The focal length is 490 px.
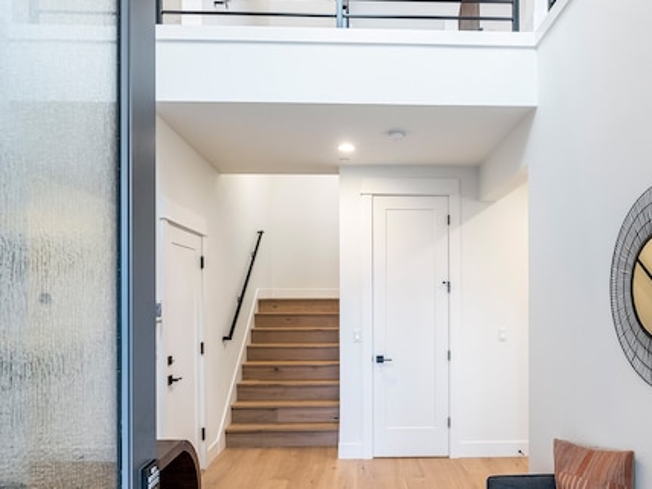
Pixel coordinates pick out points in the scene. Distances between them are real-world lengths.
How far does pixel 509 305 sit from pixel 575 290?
79.2 inches

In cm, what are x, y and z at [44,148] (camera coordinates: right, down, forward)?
(-40, -13, 77)

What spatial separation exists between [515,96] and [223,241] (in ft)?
10.5

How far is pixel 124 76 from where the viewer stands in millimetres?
933

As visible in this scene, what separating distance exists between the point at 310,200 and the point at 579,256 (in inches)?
213

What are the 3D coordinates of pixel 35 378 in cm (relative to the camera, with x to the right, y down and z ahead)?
(-41, 19, 73)

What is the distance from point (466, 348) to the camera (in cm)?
428

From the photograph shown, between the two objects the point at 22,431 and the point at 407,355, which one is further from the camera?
the point at 407,355

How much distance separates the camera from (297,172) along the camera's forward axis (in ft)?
15.5

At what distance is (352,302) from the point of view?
14.4 ft

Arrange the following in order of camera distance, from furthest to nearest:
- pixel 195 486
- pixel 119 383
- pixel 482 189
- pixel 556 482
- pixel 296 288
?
1. pixel 296 288
2. pixel 482 189
3. pixel 195 486
4. pixel 556 482
5. pixel 119 383

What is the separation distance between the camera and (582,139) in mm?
2299

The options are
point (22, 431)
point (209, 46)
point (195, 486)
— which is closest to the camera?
point (22, 431)

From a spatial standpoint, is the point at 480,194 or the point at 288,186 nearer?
the point at 480,194

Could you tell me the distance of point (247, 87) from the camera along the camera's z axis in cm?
299

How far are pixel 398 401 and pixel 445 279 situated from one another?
46.3 inches

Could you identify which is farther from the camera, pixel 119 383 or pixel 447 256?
pixel 447 256

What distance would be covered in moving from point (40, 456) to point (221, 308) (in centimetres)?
431

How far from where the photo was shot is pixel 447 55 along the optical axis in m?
2.95

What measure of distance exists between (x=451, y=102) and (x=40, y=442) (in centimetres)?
272

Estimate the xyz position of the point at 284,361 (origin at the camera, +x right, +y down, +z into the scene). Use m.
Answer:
(-0.46, 1.33, 5.58)

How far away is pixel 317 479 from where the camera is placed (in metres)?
3.83

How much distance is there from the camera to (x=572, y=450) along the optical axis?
6.71ft
